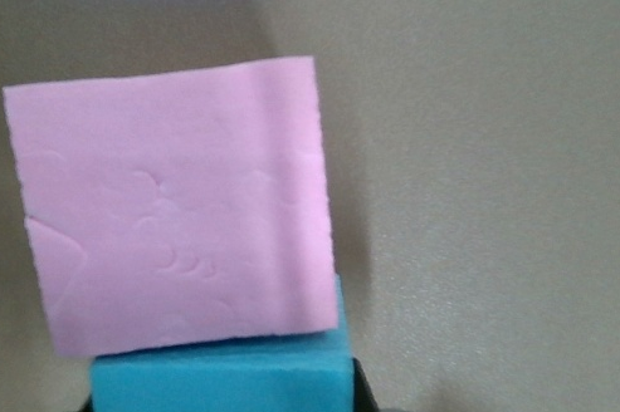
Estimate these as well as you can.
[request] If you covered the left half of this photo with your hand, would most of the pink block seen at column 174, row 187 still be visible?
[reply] No
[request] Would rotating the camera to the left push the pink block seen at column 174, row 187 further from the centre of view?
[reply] No
